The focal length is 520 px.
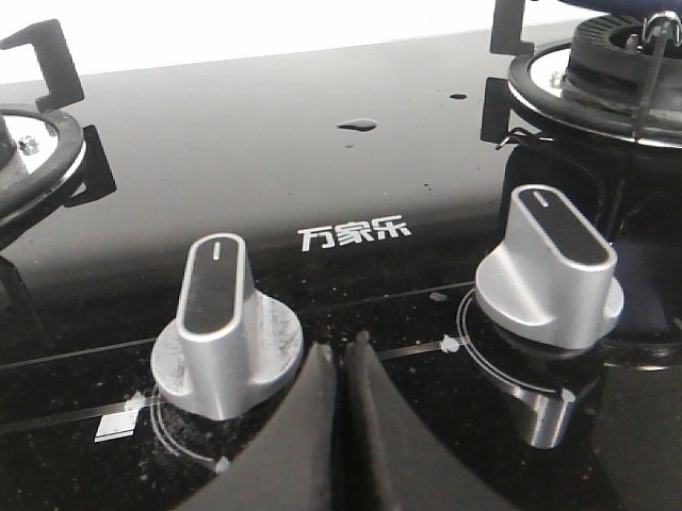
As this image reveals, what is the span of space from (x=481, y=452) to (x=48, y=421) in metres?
0.123

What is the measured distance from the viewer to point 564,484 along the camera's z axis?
0.132 meters

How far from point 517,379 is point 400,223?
0.301 ft

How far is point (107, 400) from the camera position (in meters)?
0.160

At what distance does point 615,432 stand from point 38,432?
0.161 meters

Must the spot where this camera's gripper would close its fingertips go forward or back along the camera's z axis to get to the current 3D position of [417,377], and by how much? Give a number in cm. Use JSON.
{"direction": "forward", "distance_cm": 4.4}

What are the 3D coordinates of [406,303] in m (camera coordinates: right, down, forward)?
(0.023, 0.025, 0.188)

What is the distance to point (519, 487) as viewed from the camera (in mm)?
132

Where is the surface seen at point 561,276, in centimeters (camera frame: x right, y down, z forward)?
(6.0, 1.1, 14.3)

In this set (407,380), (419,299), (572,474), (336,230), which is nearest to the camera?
(572,474)

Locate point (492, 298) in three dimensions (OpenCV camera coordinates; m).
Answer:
(0.047, 0.020, 0.162)

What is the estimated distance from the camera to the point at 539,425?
0.146 m

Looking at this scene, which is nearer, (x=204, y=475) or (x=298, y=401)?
(x=298, y=401)

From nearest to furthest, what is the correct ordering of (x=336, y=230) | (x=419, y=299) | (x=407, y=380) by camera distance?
(x=407, y=380) < (x=419, y=299) < (x=336, y=230)

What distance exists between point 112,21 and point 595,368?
486mm

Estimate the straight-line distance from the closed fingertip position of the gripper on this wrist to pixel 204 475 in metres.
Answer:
0.051

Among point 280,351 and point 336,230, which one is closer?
point 280,351

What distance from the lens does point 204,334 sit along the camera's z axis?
12.3 cm

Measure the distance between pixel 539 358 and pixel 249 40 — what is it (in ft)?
1.457

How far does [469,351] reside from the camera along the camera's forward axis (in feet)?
0.551

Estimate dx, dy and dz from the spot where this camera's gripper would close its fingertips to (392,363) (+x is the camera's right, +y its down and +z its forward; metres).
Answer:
(0.017, 0.008, 0.049)

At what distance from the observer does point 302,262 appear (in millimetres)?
211

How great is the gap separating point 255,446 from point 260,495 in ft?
0.039

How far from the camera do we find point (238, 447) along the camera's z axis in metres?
0.143

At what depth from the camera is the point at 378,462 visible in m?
0.071

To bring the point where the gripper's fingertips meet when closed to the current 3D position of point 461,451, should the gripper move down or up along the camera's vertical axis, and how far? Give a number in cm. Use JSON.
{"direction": "down", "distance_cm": 2.5}

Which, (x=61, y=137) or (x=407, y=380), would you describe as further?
(x=61, y=137)
